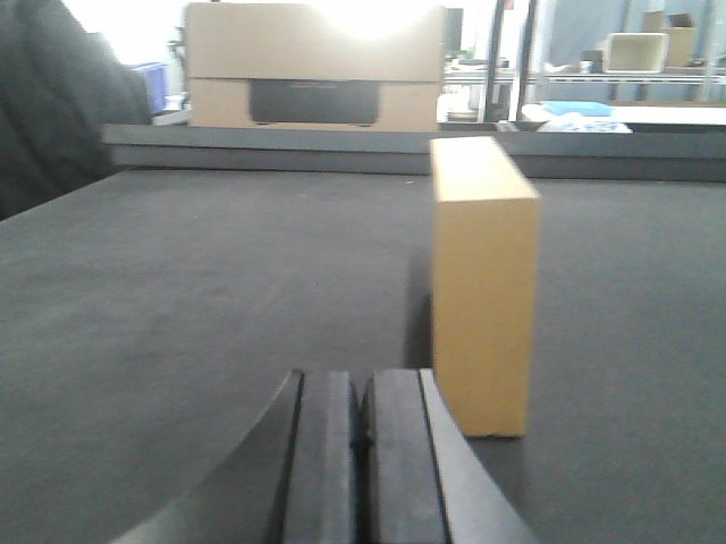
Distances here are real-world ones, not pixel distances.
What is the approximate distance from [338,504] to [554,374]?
371mm

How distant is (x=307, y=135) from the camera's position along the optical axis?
102.7cm

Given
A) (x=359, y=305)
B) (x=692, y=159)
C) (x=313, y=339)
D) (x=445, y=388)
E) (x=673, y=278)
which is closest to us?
(x=445, y=388)

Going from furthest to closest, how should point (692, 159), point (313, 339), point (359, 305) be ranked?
1. point (692, 159)
2. point (359, 305)
3. point (313, 339)

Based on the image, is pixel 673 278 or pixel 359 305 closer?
pixel 359 305

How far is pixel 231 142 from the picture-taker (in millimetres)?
1045

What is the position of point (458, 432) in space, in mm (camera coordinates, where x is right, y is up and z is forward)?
(18, -31, 95)

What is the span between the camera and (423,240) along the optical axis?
0.690 m

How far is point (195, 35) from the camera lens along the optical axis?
3.358 feet

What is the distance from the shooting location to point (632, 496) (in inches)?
11.87

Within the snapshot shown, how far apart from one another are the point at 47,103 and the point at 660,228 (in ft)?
3.542

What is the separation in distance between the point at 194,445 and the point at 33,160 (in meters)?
0.961

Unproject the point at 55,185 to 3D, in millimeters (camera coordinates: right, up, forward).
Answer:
(-598, 128, 1133)

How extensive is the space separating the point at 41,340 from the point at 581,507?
0.421 m

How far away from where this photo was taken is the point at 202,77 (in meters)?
1.046

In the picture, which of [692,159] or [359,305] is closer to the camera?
[359,305]

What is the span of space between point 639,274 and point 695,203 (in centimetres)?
34.9

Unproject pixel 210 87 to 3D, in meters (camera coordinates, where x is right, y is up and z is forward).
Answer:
(-0.265, 0.301, 1.050)

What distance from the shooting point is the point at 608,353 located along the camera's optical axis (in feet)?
1.448

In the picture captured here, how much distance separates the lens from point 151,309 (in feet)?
1.708

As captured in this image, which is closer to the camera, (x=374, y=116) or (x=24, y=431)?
(x=24, y=431)

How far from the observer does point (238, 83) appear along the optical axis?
1.043 metres

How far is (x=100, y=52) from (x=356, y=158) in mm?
610
